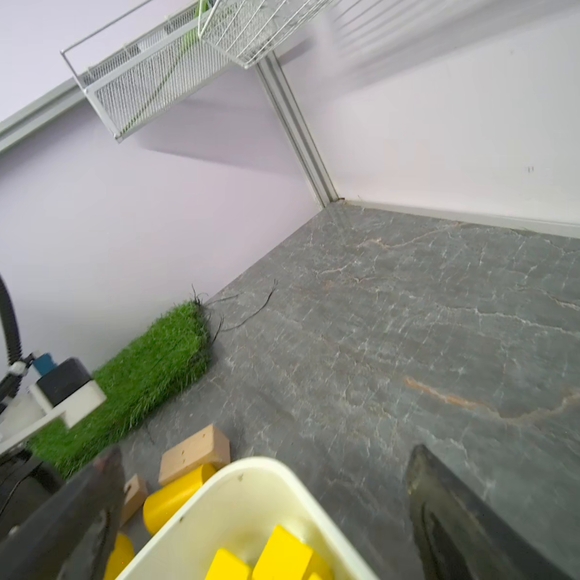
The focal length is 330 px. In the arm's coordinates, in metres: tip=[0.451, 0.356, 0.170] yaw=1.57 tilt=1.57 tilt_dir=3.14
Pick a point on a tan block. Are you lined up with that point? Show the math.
Tan block: at (135, 488)
Going straight down, the gripper lands: below the picture
Offset right in the picture ≈ -0.229 m
Offset up in the picture ≈ 0.143 m
Picture right, in the arm's axes = (cos(yaw), sin(yaw)) = (cos(1.57), sin(1.57)) = (0.001, 1.000)
Picture up, in the arm's axes = (-sin(yaw), cos(yaw)) = (-1.000, 0.001)
Move = offset right * picture right + offset up * picture up = -0.229 * (0.001, 1.000) + 0.143 * (-1.000, 0.001) = (-0.143, -0.229) m
Target = tip + move = (0.451, 0.356) + (-0.143, -0.229) = (0.308, 0.127) m
Distance to move = sqrt((-0.143)^2 + (-0.229)^2) = 0.270 m
Lined up (within 0.02 m)? 0.270 >= 0.02, so no
